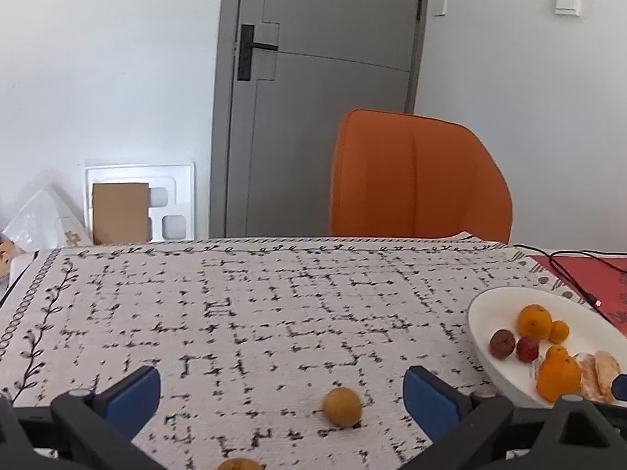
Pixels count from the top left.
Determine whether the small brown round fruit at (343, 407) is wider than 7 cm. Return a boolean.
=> False
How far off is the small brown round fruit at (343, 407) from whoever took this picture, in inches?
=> 10.0 in
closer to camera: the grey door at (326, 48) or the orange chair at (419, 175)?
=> The orange chair
